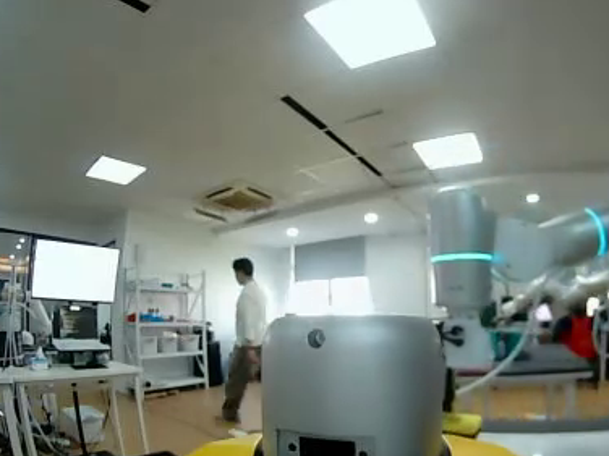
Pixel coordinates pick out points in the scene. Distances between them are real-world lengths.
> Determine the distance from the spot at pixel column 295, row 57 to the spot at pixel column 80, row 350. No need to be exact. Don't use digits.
two hundred twenty centimetres
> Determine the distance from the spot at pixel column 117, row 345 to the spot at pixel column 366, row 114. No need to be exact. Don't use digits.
four hundred thirty-five centimetres
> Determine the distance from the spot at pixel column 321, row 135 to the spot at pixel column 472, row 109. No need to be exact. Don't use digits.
one hundred thirty-four centimetres
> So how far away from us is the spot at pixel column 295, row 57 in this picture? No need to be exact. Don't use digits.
two hundred ten centimetres
